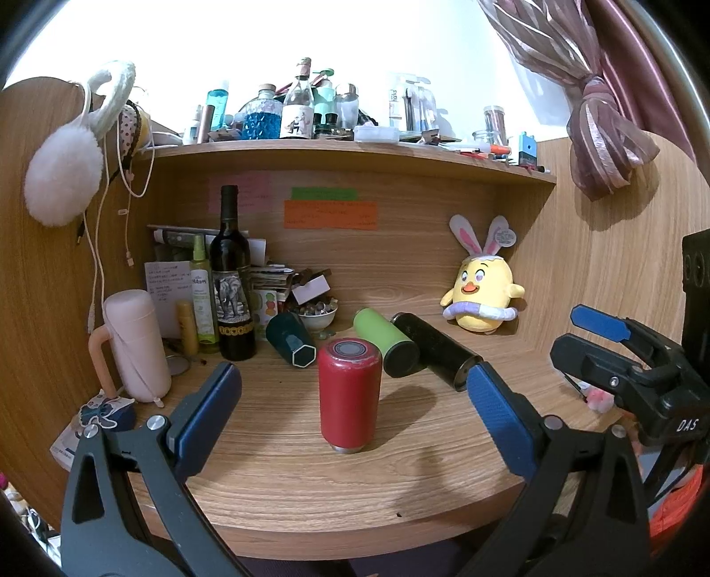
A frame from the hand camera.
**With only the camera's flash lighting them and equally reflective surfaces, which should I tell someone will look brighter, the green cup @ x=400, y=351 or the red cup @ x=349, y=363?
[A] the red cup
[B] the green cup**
A

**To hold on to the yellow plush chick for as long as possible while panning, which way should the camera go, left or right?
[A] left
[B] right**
B

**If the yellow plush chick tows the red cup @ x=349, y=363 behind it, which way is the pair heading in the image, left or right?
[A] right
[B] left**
A

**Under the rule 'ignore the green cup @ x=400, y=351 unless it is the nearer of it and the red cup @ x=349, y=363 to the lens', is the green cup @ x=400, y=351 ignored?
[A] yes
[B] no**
A

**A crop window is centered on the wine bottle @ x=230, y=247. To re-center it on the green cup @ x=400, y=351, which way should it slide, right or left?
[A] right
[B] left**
A

